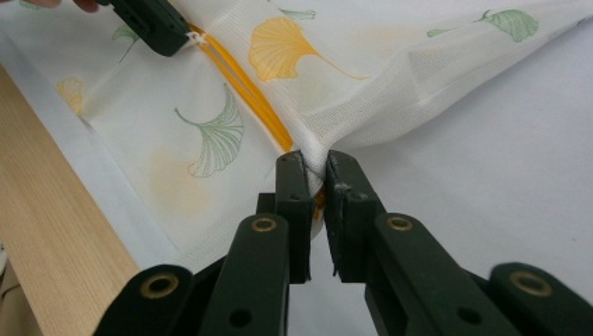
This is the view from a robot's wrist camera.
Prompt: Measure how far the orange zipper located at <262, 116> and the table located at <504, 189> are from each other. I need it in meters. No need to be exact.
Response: roughly 0.13 m

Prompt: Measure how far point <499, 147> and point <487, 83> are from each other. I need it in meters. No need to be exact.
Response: roughly 0.04 m

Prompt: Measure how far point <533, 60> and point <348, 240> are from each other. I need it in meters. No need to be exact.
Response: roughly 0.17 m

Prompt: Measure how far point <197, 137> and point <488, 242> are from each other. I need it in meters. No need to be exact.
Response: roughly 0.17 m

